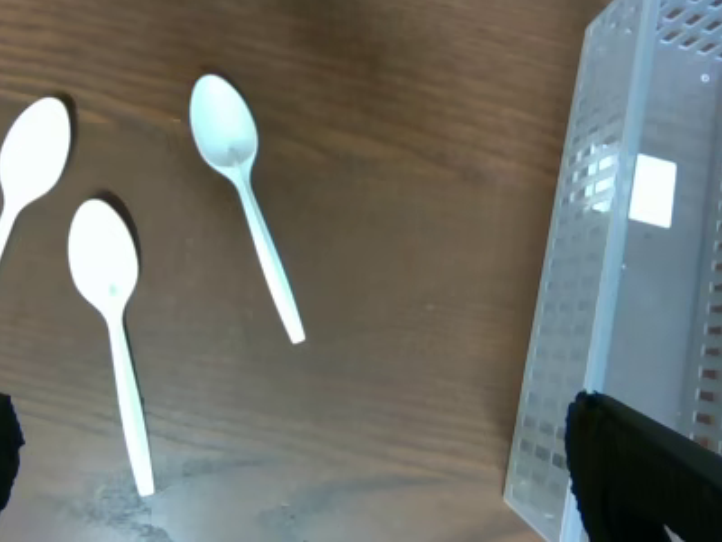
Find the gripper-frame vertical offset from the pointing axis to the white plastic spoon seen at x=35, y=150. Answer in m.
down 0.04
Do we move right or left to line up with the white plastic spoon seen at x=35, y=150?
left
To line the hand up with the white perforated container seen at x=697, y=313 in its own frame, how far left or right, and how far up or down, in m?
right 0.26; down 0.15
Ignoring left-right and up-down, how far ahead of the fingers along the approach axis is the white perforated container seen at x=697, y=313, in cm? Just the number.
24
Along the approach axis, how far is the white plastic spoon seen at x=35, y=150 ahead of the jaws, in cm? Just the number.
26
